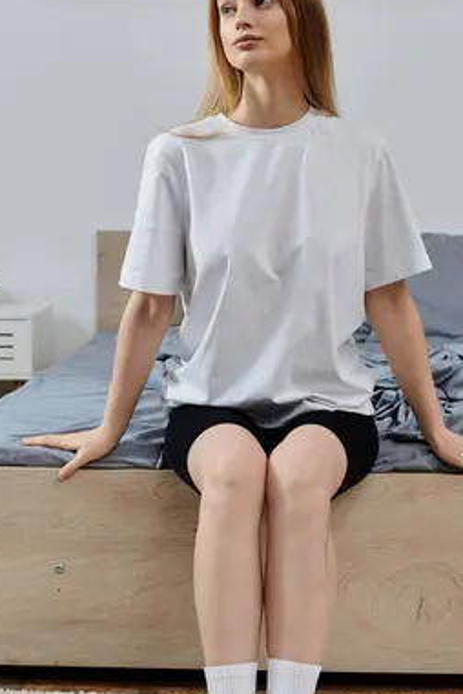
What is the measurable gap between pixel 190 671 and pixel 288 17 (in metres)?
1.14

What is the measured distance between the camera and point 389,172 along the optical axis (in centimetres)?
187

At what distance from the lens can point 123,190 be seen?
389 cm

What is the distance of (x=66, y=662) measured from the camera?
2.09m

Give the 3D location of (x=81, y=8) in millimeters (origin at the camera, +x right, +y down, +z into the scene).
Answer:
(-472, -1064, 3830)

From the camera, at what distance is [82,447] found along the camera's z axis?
79.5 inches

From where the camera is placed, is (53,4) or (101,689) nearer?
(101,689)

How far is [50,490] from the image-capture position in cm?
205

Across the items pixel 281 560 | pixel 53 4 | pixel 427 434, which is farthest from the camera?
pixel 53 4

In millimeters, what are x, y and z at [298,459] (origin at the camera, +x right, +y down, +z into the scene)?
(91, 155, 1663)

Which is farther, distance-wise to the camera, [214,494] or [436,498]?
[436,498]

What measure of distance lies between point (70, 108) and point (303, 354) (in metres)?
2.30

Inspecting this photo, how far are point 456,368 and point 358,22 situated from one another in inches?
63.8

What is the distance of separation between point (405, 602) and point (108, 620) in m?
0.50

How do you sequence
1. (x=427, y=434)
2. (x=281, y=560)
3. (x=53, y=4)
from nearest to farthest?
(x=281, y=560) < (x=427, y=434) < (x=53, y=4)

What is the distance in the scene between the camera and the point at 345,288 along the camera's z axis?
1813 mm

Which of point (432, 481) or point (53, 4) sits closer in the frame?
point (432, 481)

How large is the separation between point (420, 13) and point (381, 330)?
6.99ft

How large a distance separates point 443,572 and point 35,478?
701 mm

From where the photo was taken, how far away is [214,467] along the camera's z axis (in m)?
1.67

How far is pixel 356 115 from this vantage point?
3.84 m

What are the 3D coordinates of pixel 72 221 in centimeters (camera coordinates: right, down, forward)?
(-51, -40, 391)

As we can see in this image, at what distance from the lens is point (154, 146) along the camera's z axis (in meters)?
1.86
